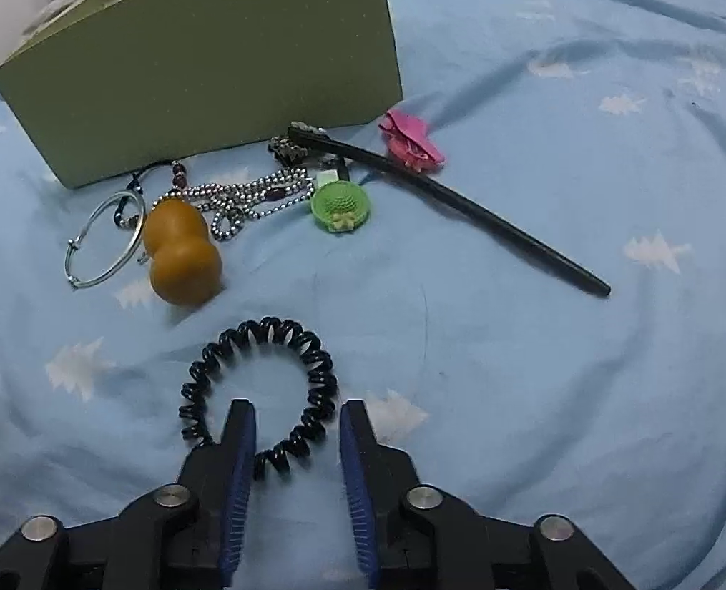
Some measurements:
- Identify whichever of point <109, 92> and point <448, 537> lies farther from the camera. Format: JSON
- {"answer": "point <109, 92>"}
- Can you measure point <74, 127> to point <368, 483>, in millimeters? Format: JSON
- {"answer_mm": 266}
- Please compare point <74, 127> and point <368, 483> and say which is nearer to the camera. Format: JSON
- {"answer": "point <368, 483>"}
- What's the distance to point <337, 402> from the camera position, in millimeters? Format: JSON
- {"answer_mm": 135}
